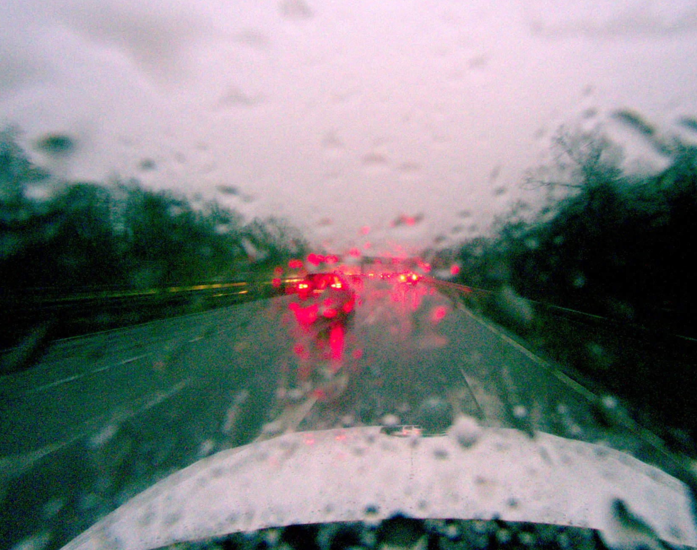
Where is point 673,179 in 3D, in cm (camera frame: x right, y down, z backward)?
(1285, -371, -1439)

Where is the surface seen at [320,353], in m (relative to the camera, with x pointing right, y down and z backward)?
(-0.84, 2.72, -14.71)

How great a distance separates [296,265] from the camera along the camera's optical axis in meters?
14.9

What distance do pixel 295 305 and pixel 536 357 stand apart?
9799 millimetres

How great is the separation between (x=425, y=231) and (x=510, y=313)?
5047 cm

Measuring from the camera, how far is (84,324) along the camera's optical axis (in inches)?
506

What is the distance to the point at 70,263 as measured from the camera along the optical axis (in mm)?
44666

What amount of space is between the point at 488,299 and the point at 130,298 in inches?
594

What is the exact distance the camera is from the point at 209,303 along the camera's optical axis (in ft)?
66.5

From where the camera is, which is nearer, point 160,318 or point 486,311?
point 486,311

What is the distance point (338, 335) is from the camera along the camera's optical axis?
14903 mm

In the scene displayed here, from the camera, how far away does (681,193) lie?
46.8ft

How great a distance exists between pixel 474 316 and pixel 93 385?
10.5 metres

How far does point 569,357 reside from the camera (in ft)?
21.7

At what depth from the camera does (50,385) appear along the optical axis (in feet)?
21.3

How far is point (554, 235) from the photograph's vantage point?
17.6 meters

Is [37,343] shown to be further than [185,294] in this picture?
No

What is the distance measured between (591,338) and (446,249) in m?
55.6

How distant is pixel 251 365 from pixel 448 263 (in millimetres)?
57827

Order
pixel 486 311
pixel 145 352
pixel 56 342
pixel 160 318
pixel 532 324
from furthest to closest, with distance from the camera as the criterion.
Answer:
pixel 160 318, pixel 486 311, pixel 56 342, pixel 532 324, pixel 145 352

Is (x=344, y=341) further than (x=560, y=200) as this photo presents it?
No

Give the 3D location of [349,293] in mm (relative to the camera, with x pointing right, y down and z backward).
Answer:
(148, 654, -15024)

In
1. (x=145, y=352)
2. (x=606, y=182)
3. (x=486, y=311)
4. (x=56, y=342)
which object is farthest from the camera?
(x=606, y=182)
